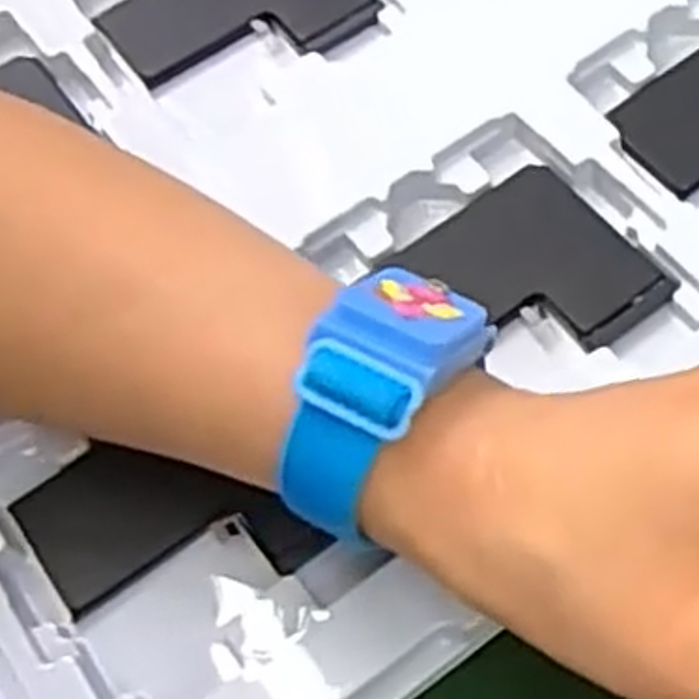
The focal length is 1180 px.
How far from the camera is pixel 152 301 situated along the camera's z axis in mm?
253

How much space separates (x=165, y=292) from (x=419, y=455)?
0.066 meters

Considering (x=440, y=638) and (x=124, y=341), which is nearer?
(x=124, y=341)

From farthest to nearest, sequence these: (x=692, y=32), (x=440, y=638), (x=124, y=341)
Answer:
(x=692, y=32) > (x=440, y=638) > (x=124, y=341)

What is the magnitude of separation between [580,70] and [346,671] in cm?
19.4

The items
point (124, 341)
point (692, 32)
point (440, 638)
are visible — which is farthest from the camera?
point (692, 32)

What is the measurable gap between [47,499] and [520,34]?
196 mm

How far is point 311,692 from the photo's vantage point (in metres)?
0.274

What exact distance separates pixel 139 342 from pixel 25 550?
86mm

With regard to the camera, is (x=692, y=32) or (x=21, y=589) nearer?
(x=21, y=589)

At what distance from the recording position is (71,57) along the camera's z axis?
0.381 meters

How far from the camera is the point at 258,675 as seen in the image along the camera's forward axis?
0.909 feet

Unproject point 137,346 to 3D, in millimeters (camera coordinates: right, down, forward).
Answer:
(-44, -1, 254)

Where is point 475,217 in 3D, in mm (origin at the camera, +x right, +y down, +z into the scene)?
(37, -39, 346)

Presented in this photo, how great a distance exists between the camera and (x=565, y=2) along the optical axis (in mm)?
369

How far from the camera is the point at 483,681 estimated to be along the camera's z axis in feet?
0.919

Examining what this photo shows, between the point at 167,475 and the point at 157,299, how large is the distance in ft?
0.242

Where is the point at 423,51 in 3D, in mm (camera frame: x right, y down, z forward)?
(23, -94, 369)

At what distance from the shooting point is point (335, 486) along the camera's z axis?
0.237 meters

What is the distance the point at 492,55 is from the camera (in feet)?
1.184

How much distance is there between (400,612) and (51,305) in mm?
106

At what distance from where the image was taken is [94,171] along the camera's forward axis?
27.6cm
